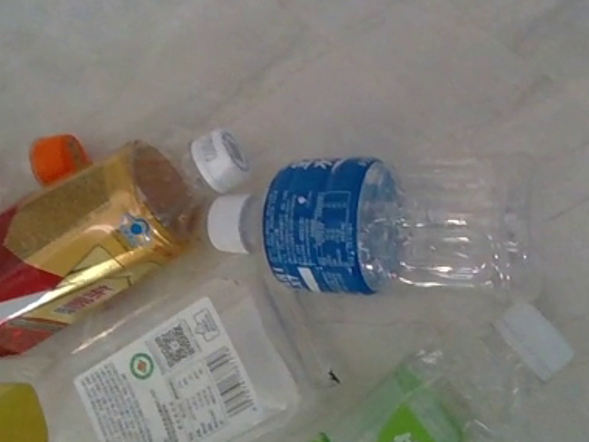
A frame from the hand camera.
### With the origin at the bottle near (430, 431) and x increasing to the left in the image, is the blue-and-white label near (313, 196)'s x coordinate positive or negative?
positive

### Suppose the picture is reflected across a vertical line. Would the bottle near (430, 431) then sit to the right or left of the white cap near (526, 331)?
right

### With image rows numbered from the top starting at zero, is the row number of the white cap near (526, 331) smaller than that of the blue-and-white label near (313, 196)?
no

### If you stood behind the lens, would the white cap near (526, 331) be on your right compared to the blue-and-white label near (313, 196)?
yes

